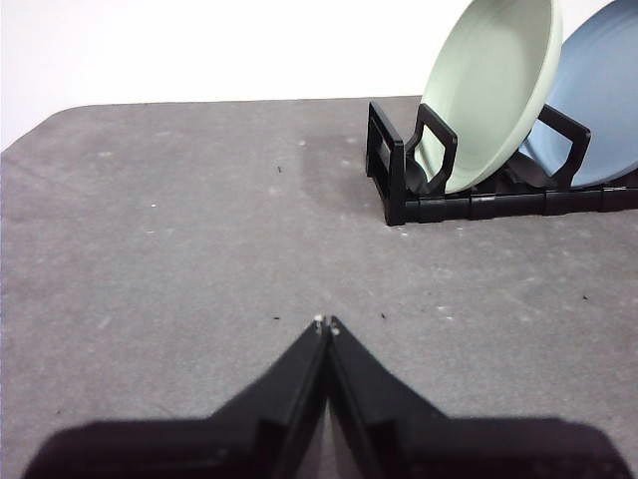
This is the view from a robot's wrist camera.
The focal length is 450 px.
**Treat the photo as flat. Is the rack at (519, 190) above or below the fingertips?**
The rack at (519, 190) appears above the fingertips in the photo.

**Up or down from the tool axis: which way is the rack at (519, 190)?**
It's down.

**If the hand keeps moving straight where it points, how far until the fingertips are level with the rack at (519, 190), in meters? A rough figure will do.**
That'd be 0.30 m.

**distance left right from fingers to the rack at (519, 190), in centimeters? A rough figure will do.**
Something like 18 cm right.

